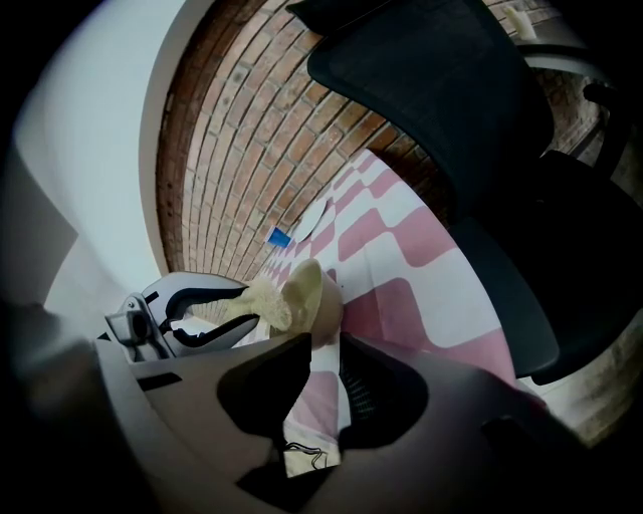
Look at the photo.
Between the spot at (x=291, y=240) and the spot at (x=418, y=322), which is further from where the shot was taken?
the spot at (x=291, y=240)
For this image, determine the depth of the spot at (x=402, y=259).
approximately 137 millimetres
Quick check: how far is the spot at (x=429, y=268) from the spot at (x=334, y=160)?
approximately 488 millimetres
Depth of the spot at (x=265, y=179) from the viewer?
approximately 508 millimetres
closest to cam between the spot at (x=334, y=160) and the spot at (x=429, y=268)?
the spot at (x=429, y=268)
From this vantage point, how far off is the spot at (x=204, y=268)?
approximately 967 millimetres
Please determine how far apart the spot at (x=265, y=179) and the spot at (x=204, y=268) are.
approximately 900 millimetres
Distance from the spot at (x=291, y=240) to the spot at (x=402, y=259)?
approximately 480 millimetres
